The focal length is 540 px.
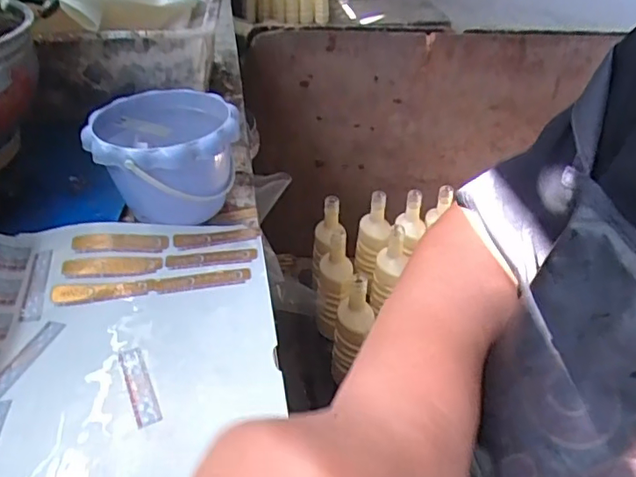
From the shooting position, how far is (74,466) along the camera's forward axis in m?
0.383

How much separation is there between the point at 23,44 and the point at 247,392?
39.7 centimetres

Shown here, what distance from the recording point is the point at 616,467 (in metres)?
0.181

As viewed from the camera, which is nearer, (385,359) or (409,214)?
(385,359)

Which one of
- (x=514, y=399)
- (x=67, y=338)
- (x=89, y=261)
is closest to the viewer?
(x=514, y=399)

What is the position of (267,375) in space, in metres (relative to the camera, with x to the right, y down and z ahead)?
(-0.041, 0.110, 0.438)

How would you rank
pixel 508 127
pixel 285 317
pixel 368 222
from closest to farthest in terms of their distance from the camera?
pixel 285 317
pixel 368 222
pixel 508 127

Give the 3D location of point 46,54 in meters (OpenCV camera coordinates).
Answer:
(-0.351, -0.239, 0.719)

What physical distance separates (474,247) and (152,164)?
1.064ft

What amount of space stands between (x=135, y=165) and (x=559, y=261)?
0.399 meters

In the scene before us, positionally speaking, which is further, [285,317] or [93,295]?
[285,317]

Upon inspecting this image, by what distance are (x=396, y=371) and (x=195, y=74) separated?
65.0cm

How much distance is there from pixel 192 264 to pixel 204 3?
0.485 meters

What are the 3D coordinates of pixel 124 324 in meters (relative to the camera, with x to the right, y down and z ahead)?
(-0.175, 0.078, 0.498)

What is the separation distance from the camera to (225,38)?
42.10 inches

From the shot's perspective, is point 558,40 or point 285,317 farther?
point 558,40

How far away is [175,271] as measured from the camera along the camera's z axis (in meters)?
0.548

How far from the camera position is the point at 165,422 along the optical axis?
40.5cm

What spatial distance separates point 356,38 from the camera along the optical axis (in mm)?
1276

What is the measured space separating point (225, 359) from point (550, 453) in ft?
0.988

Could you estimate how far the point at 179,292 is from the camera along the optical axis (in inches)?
20.69

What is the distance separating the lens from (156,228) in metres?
0.584

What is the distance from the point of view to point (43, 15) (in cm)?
64.7
